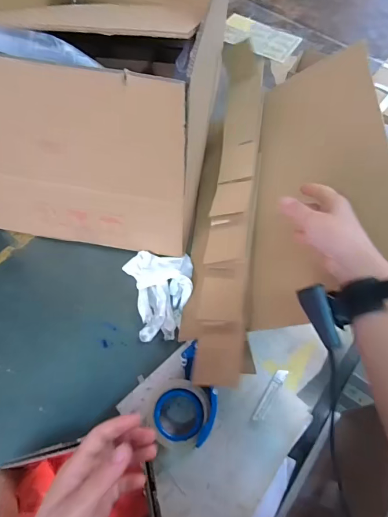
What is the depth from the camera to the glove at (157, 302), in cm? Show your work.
Opposite edges: (148, 251), (148, 342)
Actual size across the view ≈ 16.9 cm
Size in the image = 342 - 251 = 91 px
Focal length ≈ 350 px
Distance from the camera = focal length · actual size / size in the image = 350 · 16.9 / 91 = 65.0 cm
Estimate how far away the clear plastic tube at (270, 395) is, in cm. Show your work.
Opposite edges: (284, 370), (254, 421)
Actual size across the view ≈ 10.0 cm
Size in the image = √((284 - 254)² + (421 - 370)²) = 59 px
Distance from the camera = focal length · actual size / size in the image = 350 · 10.0 / 59 = 59.3 cm
